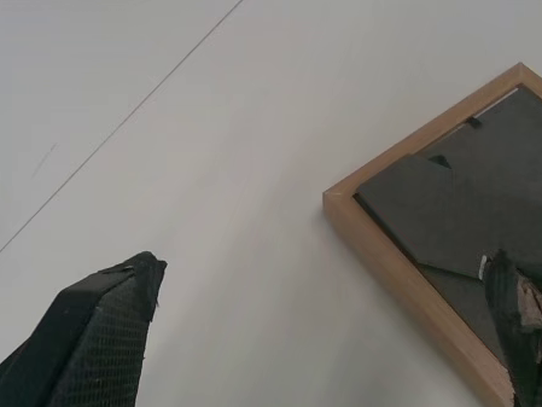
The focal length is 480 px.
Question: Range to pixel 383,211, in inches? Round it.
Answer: Pixel 383,211 lies at roughly 7 inches from the camera.

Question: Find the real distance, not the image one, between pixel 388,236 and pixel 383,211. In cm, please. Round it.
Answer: The direct distance between pixel 388,236 and pixel 383,211 works out to 1 centimetre.

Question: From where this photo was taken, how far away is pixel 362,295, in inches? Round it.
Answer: The distance between the lens and pixel 362,295 is 7 inches.

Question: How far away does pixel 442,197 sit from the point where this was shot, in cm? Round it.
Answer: Seen from the camera, pixel 442,197 lies at a depth of 18 centimetres.

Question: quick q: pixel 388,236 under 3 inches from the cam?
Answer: No.

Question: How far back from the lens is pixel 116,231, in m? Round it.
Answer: Pixel 116,231 sits 0.22 metres from the camera.

